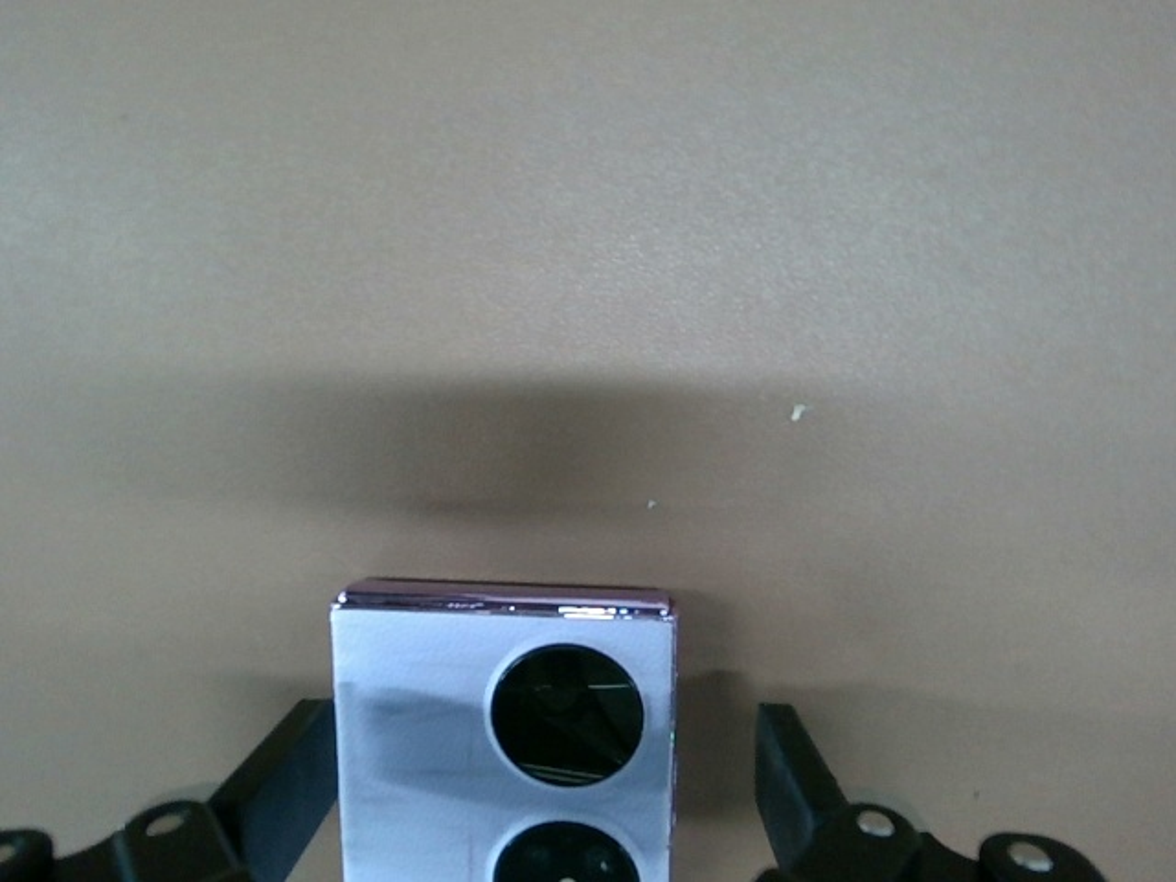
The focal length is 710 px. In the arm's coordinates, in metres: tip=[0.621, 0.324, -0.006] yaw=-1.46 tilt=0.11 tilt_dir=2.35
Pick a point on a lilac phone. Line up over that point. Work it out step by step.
Lilac phone: pixel (506, 726)
Where the gripper would land: (549, 718)
Error right in the image ≈ -0.008 m
Error up in the image ≈ 0.005 m
Image right, in the arm's axes = (cos(yaw), sin(yaw)) = (cos(-1.46), sin(-1.46)) = (0.111, -0.994)
Image up, in the arm's axes = (-sin(yaw), cos(yaw)) = (0.994, 0.111)
Move = error right × image right + error up × image up = -0.008 × (0.111, -0.994) + 0.005 × (0.994, 0.111) = (0.004, 0.009) m
Target = tip + move = (0.621, 0.324) + (0.004, 0.009) = (0.625, 0.333) m
Distance to move = √(0.004² + 0.009²) = 0.010 m
Lined up already (within 0.02 m)? 0.010 < 0.02, so yes
